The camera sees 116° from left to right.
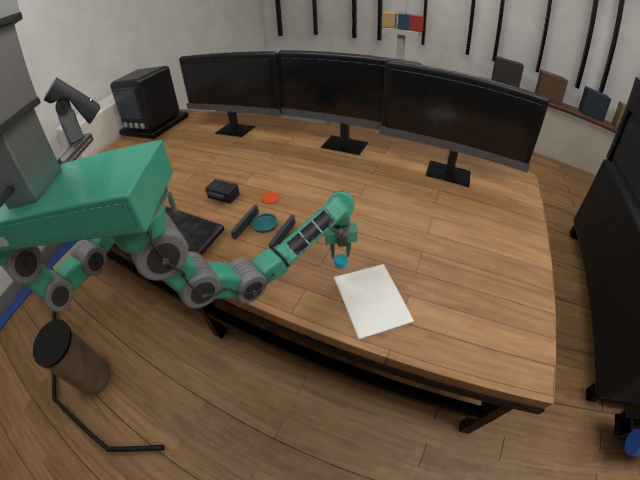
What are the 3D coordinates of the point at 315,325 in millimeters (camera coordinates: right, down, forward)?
(-16, 296, 1070)

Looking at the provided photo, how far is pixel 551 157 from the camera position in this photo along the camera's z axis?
3306mm

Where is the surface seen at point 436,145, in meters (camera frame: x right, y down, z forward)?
(0.631, -0.512, 1.584)

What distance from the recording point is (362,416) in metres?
1.493

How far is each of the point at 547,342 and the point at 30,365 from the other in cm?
322.5

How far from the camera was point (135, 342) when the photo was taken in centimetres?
180.9

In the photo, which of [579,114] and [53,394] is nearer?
[53,394]

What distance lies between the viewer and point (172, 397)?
1561 millimetres

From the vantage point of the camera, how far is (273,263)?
0.866m

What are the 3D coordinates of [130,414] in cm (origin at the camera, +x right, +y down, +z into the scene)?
(-113.4, 104.4, 145.6)

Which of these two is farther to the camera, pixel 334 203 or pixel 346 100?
pixel 346 100

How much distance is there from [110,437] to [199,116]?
2529 millimetres

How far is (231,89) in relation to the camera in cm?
190.5

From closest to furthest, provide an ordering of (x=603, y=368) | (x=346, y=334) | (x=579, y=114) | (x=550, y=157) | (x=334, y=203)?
(x=334, y=203), (x=346, y=334), (x=603, y=368), (x=579, y=114), (x=550, y=157)

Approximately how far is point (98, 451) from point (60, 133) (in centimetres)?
251.4

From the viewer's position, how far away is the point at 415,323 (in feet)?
3.459

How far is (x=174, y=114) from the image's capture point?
2363mm

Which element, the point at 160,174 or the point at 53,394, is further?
the point at 53,394

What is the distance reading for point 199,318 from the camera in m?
1.955

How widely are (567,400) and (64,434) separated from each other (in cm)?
319.3

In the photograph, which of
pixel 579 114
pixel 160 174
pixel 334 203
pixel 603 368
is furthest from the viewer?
pixel 579 114

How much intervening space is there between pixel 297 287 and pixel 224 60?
1556 mm

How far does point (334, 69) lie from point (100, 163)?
143.6cm
